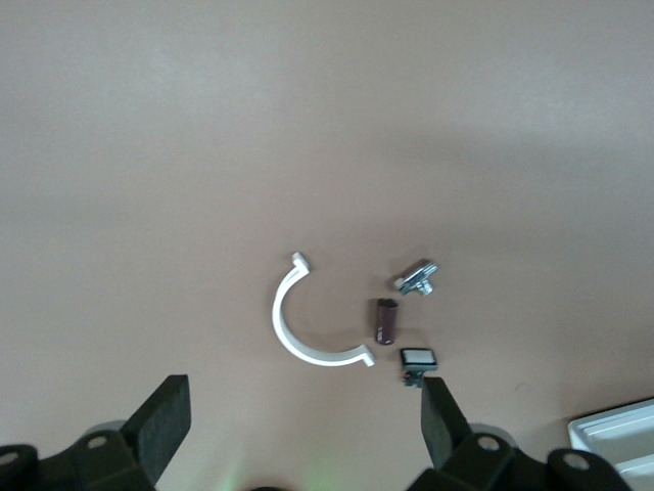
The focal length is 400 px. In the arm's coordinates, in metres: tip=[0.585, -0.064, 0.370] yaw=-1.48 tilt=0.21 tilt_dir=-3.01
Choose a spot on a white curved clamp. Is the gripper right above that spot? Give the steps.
White curved clamp: at (323, 358)
Going straight down, the gripper lands at: (319, 212)
Offset right in the image ≈ -0.001 m
Offset up in the image ≈ -0.217 m
Image right, in the arm's axes = (cos(yaw), sin(yaw)) = (cos(-1.48), sin(-1.48)) = (0.091, -0.996)
Image up, in the arm's axes = (-sin(yaw), cos(yaw)) = (0.996, 0.091)
Move = offset right * image right + offset up * image up = -0.001 * (0.091, -0.996) + (-0.217) * (0.996, 0.091) = (-0.216, -0.019) m
Goal = tip + move = (0.585, -0.064) + (-0.216, -0.019) = (0.369, -0.083) m
Distance to move = sqrt((-0.216)^2 + (-0.019)^2) = 0.217 m
Lined up (within 0.02 m)? 0.217 >= 0.02, so no
